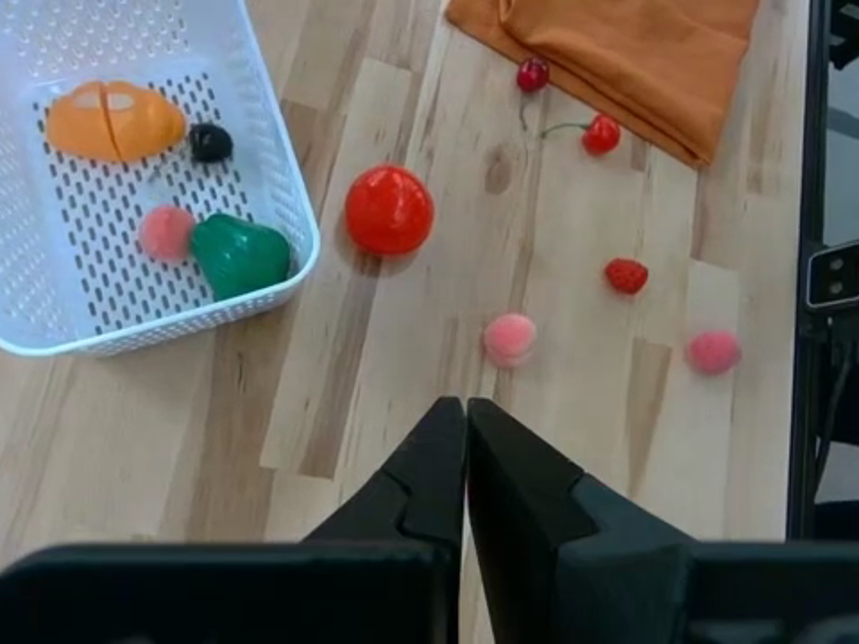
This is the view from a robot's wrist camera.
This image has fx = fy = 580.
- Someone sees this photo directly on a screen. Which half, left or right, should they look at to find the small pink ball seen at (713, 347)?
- Right
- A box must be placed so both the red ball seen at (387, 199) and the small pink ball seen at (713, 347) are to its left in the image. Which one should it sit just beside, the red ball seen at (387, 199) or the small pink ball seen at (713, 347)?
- The small pink ball
